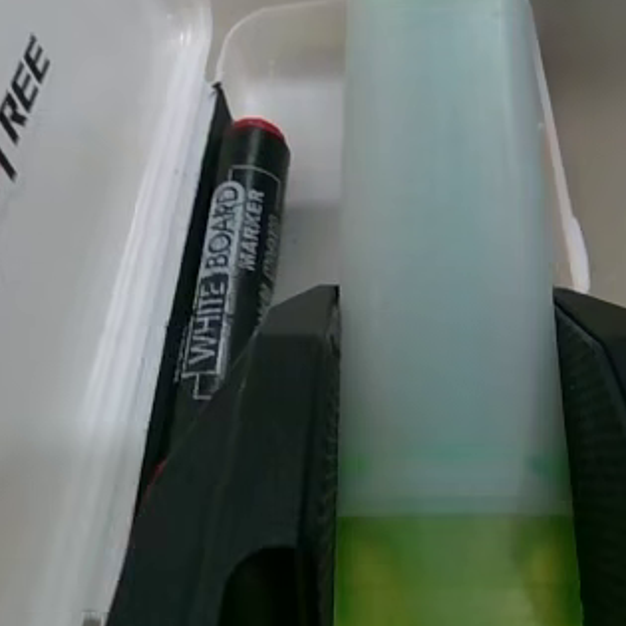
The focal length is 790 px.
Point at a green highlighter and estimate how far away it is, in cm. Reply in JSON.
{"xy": [442, 360], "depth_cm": 8.7}
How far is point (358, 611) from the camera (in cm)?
7.8
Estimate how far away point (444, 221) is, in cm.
9.6
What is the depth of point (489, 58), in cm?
11.0
